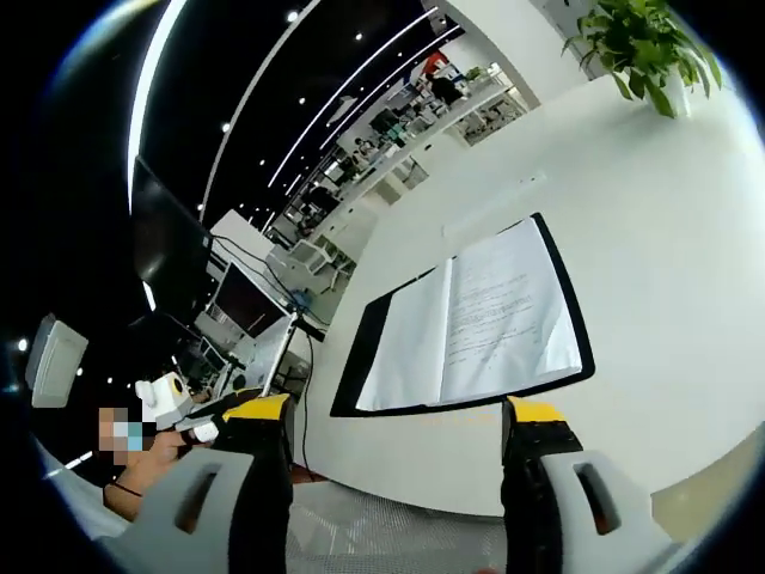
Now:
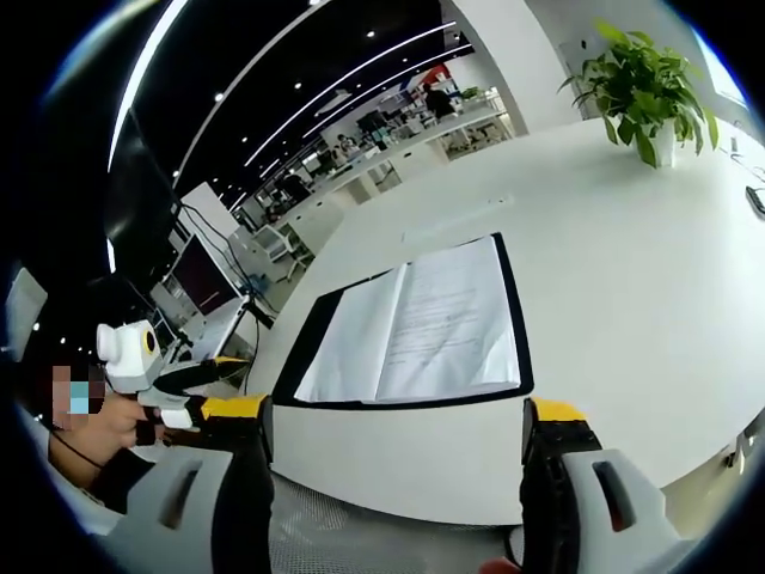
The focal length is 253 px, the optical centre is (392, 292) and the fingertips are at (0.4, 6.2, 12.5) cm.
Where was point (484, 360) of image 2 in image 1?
[545, 348]
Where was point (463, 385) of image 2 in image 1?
[526, 376]
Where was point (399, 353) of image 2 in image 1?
[459, 351]
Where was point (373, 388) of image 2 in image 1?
[436, 389]
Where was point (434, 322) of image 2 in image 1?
[489, 315]
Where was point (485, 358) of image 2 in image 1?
[546, 345]
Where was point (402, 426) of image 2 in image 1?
[469, 424]
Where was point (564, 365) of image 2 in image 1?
[621, 343]
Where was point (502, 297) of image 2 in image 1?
[553, 280]
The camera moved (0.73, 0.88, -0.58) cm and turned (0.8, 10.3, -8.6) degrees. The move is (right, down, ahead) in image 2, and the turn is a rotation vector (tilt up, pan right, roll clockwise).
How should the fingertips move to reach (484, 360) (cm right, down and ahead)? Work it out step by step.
Same point in image 1: (545, 348)
Lens distortion: too large to triangulate
Depth by eye ≈ 26.5 cm
Right of the camera ≈ 10.3 cm
Down from the camera ≈ 7.7 cm
Offset = (right, down, depth) − fingertips = (10.3, 7.7, 26.5) − (0.4, 6.2, 12.5) = (9.9, 1.5, 14.0) cm
If I closed now, would that point be between the fingertips? no
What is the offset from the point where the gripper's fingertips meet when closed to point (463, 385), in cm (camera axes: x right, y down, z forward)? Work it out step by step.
Same point in image 1: (526, 376)
Lens distortion: too large to triangulate
Depth by eye ≈ 26.1 cm
Right of the camera ≈ 7.9 cm
Down from the camera ≈ 10.4 cm
Offset = (right, down, depth) − fingertips = (7.9, 10.4, 26.1) − (0.4, 6.2, 12.5) = (7.5, 4.2, 13.6) cm
If I closed now, would that point be between the fingertips? no
